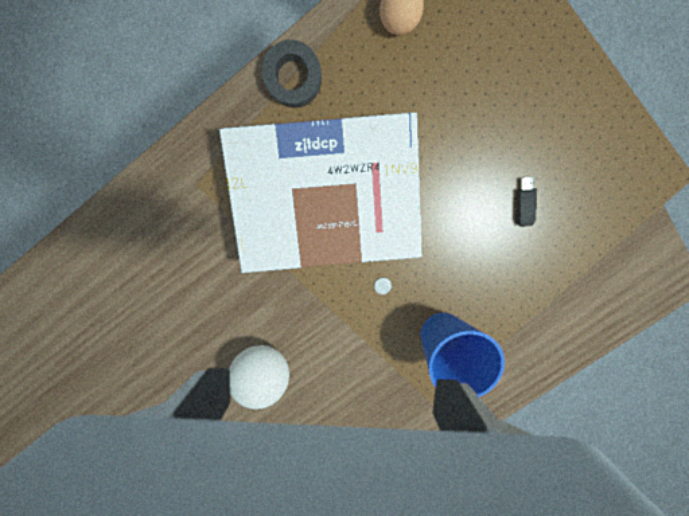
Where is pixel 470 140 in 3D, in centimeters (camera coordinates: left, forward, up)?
(-13.5, 35.3, 12.6)

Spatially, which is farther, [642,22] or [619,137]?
[642,22]

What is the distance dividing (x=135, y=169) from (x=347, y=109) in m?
0.235

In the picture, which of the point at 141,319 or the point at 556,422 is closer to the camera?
the point at 141,319

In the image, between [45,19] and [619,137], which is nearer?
[619,137]

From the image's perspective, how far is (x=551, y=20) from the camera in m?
0.331

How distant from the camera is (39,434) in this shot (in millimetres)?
414

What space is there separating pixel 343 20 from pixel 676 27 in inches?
62.64

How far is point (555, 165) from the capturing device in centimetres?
36.1

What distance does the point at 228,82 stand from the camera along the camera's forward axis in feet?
1.101

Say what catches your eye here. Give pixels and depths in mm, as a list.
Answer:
- coin (382, 285): 382 mm
- ball (259, 376): 338 mm
- cup (460, 352): 387 mm
- USB stick (526, 203): 359 mm
- box (324, 191): 311 mm

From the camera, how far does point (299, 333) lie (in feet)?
1.297

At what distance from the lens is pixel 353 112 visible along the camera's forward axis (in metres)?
0.344

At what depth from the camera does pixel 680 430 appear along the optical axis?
5.094 ft

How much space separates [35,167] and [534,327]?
166.1 cm

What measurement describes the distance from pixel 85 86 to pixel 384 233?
141.0 centimetres

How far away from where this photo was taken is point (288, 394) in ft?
1.352

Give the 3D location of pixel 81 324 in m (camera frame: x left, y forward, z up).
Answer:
(0.308, 0.385, -0.078)
